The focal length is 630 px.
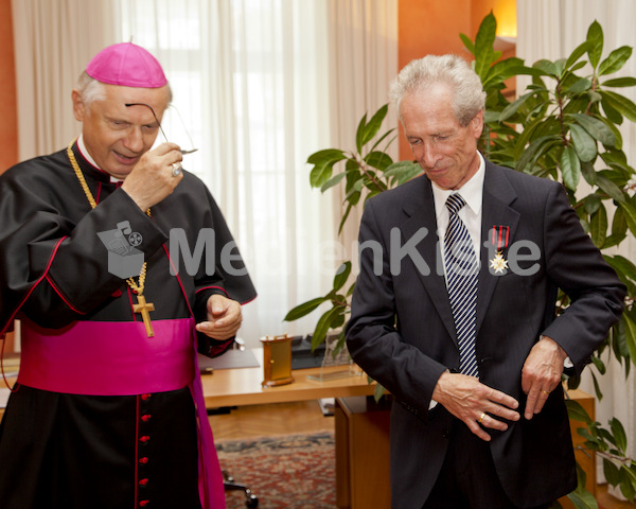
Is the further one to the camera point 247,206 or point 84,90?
point 247,206

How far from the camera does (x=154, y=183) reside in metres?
1.35

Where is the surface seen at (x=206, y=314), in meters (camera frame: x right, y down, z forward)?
(-0.29, 0.15, 1.61)

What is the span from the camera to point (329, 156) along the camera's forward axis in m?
2.50

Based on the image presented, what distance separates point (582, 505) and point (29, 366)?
171 cm

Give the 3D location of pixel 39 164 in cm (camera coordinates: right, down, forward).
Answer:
(-66, -21, 150)

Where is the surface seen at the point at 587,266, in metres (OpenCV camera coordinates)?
(0.62, 0.03, 1.45)

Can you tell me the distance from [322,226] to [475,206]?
396cm

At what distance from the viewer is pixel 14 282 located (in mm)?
1248

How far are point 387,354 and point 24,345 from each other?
32.9 inches

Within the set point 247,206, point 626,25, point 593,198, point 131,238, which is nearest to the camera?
point 131,238

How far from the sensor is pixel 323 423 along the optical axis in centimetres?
463

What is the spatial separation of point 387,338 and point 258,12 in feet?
14.6

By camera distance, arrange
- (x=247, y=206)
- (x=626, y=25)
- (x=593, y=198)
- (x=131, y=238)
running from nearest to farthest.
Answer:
(x=131, y=238) < (x=593, y=198) < (x=626, y=25) < (x=247, y=206)

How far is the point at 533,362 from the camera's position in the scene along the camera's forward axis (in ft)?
4.56

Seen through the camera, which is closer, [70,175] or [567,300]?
[70,175]

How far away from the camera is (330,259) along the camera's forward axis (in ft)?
17.9

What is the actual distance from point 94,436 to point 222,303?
0.41 meters

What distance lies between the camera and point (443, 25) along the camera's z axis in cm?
568

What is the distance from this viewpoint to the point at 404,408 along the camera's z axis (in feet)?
5.09

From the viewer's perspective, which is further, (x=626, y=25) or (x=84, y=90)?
(x=626, y=25)

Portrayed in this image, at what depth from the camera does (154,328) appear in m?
1.47

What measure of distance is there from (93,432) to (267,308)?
3.97m
